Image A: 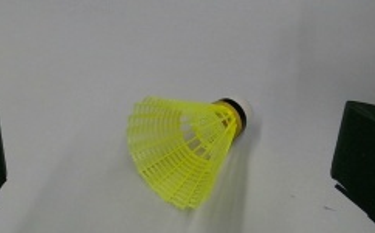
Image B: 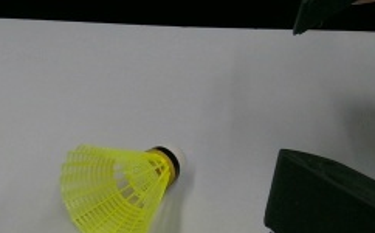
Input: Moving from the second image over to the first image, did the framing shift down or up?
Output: down
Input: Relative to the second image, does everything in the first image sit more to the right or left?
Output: right
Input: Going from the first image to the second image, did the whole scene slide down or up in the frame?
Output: down
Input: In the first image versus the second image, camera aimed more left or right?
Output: left
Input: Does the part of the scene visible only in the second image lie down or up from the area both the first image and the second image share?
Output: up
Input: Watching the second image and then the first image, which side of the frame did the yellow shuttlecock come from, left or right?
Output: left
